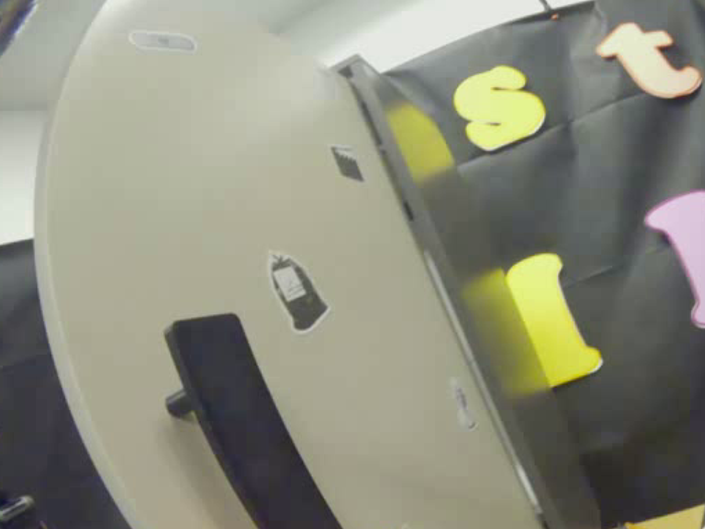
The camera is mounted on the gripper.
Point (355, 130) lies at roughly 46.8cm from the camera.
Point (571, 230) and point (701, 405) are 48.2cm apart.
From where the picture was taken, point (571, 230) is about 83.7cm away.
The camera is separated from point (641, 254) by 73.8cm.
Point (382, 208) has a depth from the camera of 43.2cm.
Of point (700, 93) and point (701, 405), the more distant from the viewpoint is point (700, 93).
